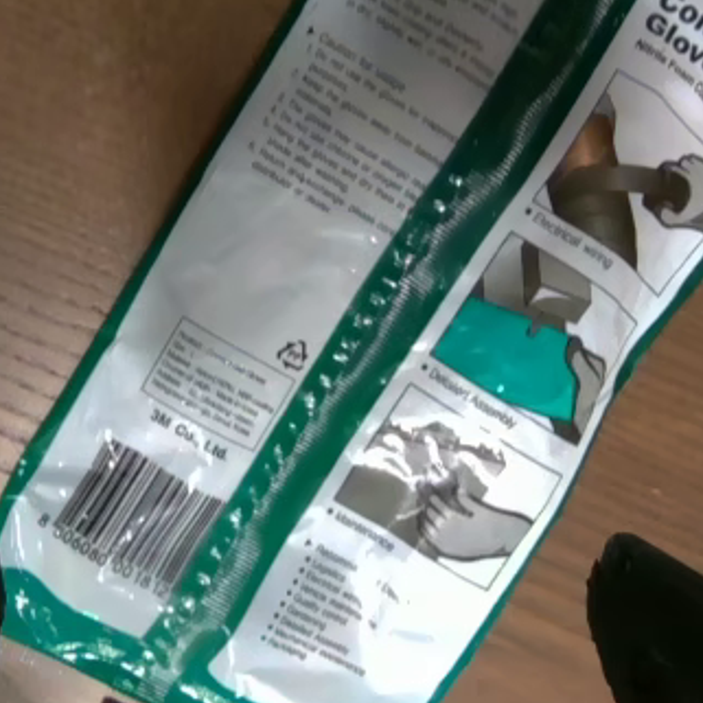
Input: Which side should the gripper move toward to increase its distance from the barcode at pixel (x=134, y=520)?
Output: Right
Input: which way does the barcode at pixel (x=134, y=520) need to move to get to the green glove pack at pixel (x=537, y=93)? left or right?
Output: Right
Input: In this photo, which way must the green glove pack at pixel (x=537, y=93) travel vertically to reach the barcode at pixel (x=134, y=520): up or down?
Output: Down
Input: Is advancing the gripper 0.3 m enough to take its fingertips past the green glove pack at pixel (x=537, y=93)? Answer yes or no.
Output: Yes
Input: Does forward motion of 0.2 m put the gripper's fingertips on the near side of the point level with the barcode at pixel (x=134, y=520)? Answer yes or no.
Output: No
